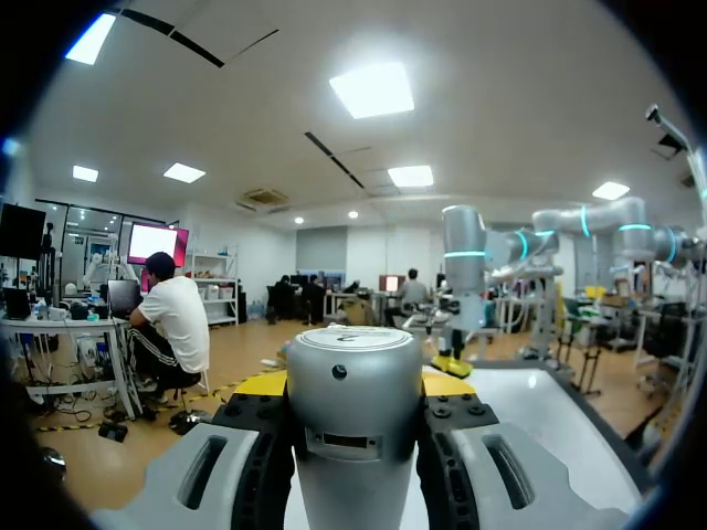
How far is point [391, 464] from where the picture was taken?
6 cm
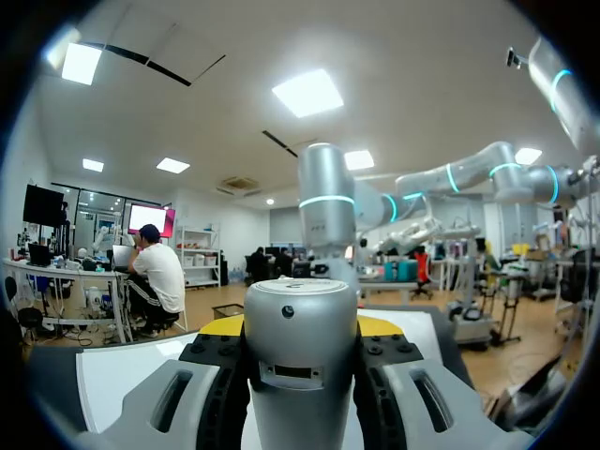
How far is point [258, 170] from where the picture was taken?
379 cm
